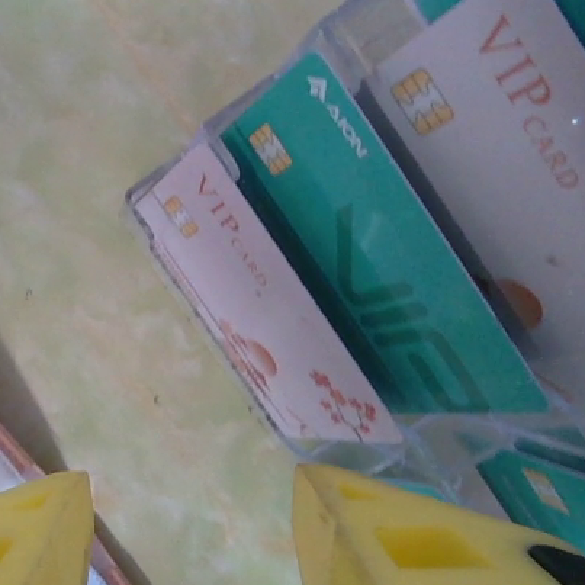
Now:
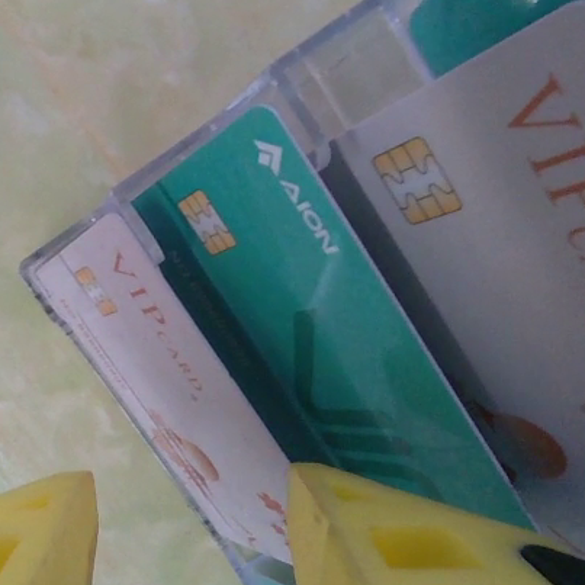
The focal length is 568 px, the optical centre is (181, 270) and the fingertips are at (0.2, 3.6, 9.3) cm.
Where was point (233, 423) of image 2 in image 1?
[290, 309]
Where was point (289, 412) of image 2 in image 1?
[335, 301]
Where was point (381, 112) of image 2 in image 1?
[395, 54]
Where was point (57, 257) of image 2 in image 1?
[150, 193]
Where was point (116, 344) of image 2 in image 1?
[195, 262]
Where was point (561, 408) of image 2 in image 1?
[533, 264]
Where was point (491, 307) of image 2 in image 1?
[479, 190]
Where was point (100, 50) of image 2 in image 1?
[178, 39]
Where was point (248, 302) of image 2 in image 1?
[302, 210]
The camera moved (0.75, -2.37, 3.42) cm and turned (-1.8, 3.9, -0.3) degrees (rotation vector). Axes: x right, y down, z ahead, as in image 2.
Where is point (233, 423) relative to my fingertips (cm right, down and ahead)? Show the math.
Same point in image 1: (290, 309)
Lens distortion: small
Without the rotation = (290, 309) rotated by (1.8, -3.9, 0.3) degrees = (250, 291)
Parallax in y = 291 − 423 = -132 px
Pixels from centre = 291 − 270 = 21 px
Depth = (focal length × move down − pixels from centre × move ahead) / parallax = (568 × (-2.37) − 21 × 3.42) / (-132) = (-1346.16 − 71.82) / (-132) = -1417.98 / (-132) = 10.7 cm
Right of the camera = (x − centre x) × depth / focal length = (233 − 181) × 10.7 / 568 = 1.0 cm
Down from the camera = (y − centre y) × depth / focal length = (423 − 270) × 10.7 / 568 = 2.9 cm
Offset = (right, down, depth) − fingertips = (1.0, 2.9, 10.7) − (0.2, 3.6, 9.3) = (0.8, -0.7, 1.4) cm
Between the fingers? no
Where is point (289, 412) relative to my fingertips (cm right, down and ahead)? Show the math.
Same point in image 1: (335, 301)
Lens distortion: small
Without the rotation = (335, 301) rotated by (1.8, -3.9, 0.3) degrees = (294, 283)
Parallax in y = 283 − 412 = -129 px
Pixels from centre = 283 − 270 = 13 px
Depth = (focal length × move down − pixels from centre × move ahead) / parallax = (568 × (-2.37) − 13 × 3.42) / (-129) = (-1346.16 − 44.46) / (-129) = -1390.62 / (-129) = 10.8 cm
Right of the camera = (x − centre x) × depth / focal length = (289 − 181) × 10.8 / 568 = 2.1 cm
Down from the camera = (y − centre y) × depth / focal length = (412 − 270) × 10.8 / 568 = 2.7 cm
Offset = (right, down, depth) − fingertips = (2.1, 2.7, 10.8) − (0.2, 3.6, 9.3) = (1.9, -0.9, 1.5) cm
Between the fingers? no
